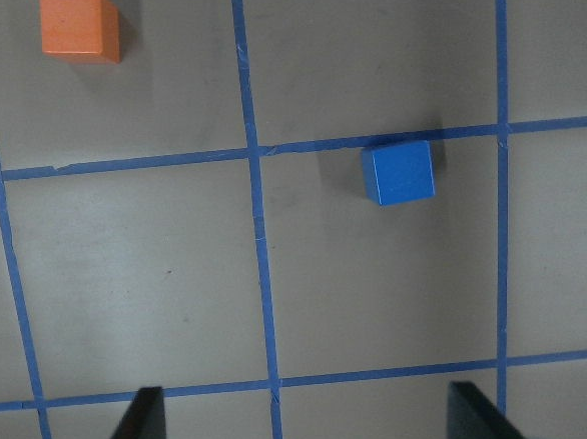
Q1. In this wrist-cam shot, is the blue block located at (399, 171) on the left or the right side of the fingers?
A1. Right

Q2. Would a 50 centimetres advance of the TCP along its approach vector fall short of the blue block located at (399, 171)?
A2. No

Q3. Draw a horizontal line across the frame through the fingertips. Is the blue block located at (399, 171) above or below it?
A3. Above

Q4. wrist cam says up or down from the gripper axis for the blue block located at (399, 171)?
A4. Up

